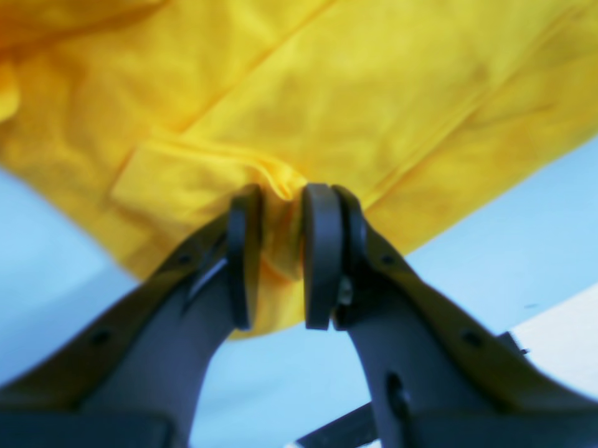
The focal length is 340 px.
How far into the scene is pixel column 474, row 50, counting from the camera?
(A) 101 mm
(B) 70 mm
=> A
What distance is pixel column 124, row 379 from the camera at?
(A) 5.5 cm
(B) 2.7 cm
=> A
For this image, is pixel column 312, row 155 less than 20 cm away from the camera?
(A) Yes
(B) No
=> A
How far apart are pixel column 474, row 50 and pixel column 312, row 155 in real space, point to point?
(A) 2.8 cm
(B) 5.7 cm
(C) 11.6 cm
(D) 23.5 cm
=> B
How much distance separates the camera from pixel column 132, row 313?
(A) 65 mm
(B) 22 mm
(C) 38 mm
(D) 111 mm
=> A
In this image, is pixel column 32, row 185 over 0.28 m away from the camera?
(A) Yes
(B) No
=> B
